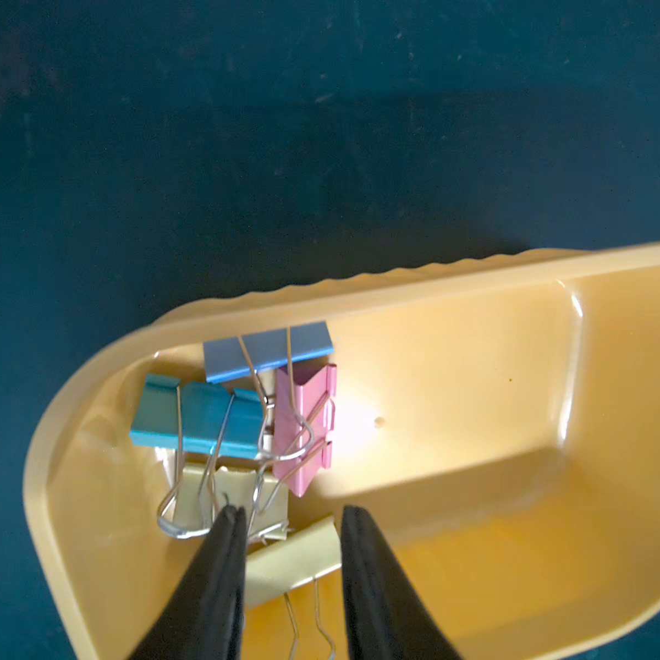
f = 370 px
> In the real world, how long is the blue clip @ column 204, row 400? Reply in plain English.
The span of the blue clip @ column 204, row 400 along its longest direction is 5.0 centimetres.
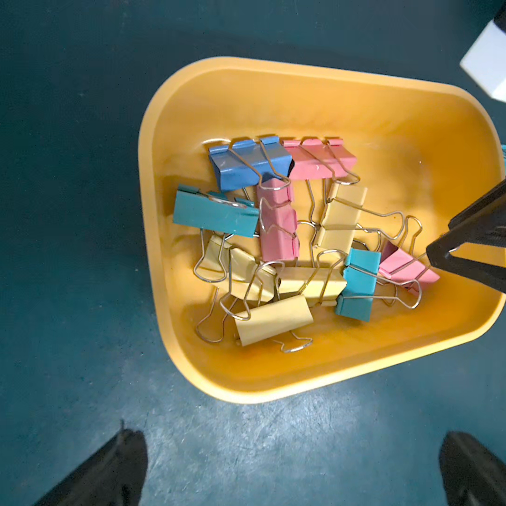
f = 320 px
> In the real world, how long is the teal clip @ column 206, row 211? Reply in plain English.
The span of the teal clip @ column 206, row 211 along its longest direction is 5.0 centimetres.
